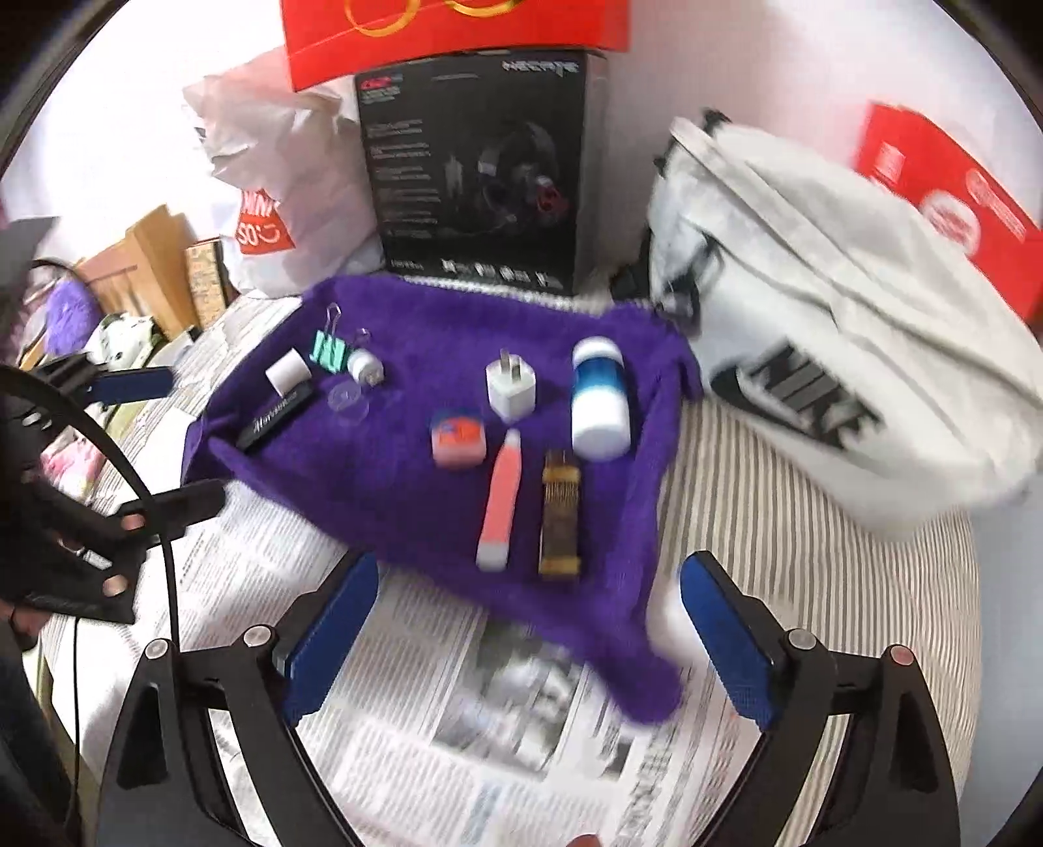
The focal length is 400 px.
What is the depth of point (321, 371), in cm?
30.5
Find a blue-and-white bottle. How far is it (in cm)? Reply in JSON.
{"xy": [597, 399], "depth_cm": 23.6}
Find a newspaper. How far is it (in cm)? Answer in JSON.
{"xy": [457, 748], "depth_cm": 15.5}
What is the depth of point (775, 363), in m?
0.209
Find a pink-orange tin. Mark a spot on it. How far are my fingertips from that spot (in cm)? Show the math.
Where the fingertips would meet: at (532, 553), depth: about 12.9 cm
Pink-orange tin: at (457, 438), depth: about 23.8 cm
Forward = object depth - fingertip depth = 23.8 - 12.9 = 10.9 cm
Right of the fingertips: about -4.4 cm
Down from the fingertips: about -4.0 cm
Distance = sqrt(forward^2 + right^2 + down^2) = sqrt(10.9^2 + (-4.4)^2 + (-4.0)^2) = 12.4 cm
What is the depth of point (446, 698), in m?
0.171
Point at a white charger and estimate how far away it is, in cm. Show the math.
Location: (510, 389)
Edges: (508, 353), (515, 422)
Size in pixels = sqrt((515 - 508)^2 + (422 - 353)^2) = 69 px
True size: about 4.6 cm
Distance = focal length * true size / size in pixels = 400 * 4.6 / 69 = 26.7 cm
